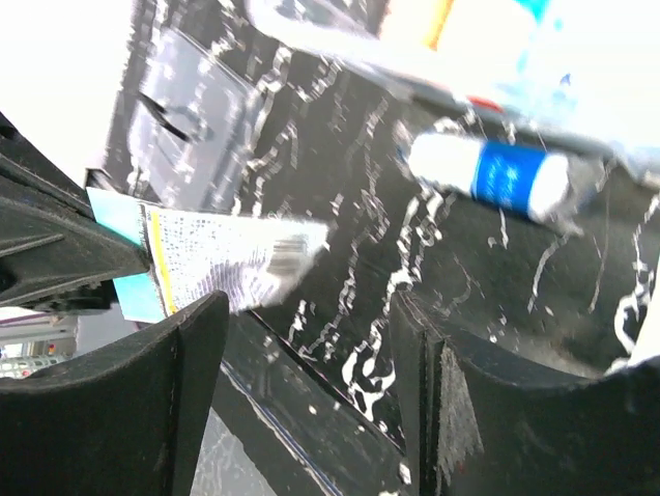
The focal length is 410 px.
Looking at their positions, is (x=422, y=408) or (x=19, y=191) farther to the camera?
(x=19, y=191)

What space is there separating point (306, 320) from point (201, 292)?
182mm

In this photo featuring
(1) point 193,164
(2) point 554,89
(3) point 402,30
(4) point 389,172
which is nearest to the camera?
(2) point 554,89

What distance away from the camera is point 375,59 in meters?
0.154

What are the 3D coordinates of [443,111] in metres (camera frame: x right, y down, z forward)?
(0.074, -0.089, 0.266)

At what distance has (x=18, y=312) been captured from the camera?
703 mm

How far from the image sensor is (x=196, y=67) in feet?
1.560

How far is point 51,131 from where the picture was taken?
61.5 cm

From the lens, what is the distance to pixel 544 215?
205mm

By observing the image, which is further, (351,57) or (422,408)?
(351,57)

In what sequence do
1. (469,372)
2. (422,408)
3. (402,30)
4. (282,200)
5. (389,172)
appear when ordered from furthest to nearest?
(282,200)
(389,172)
(402,30)
(422,408)
(469,372)

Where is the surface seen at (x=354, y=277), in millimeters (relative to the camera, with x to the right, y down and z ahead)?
(19, 23, 311)

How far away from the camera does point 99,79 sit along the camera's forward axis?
2.060 feet

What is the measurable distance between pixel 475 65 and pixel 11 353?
921mm

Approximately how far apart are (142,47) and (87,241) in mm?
533

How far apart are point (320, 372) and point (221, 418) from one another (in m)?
0.160

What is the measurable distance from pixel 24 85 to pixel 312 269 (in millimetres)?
537

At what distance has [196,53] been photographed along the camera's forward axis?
476mm

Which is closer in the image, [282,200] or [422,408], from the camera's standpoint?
[422,408]

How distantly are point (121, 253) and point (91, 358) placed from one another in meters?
0.093

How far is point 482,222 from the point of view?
247mm

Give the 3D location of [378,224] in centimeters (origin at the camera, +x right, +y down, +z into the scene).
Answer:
(3.5, -1.7, 29.8)

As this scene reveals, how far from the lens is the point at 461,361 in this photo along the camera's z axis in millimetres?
80
